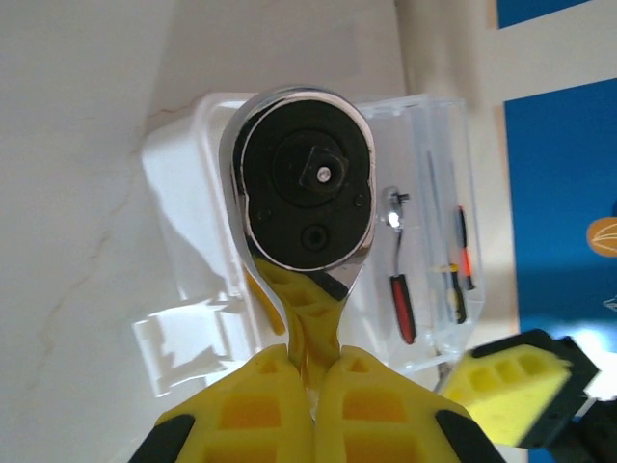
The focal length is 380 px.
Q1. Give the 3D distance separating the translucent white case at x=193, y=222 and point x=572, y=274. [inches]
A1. Approx. 24.8 in

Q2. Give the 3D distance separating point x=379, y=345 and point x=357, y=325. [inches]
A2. Approx. 1.1 in

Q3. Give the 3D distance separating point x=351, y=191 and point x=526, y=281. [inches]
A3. Approx. 26.2 in

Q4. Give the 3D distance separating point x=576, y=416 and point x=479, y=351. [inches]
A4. Approx. 2.3 in

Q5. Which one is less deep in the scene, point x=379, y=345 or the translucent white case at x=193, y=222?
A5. The translucent white case at x=193, y=222

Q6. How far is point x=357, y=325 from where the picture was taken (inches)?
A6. Approx. 13.9 in

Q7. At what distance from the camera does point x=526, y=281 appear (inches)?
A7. Approx. 25.4 in

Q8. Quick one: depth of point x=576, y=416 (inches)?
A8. Approx. 7.1 in

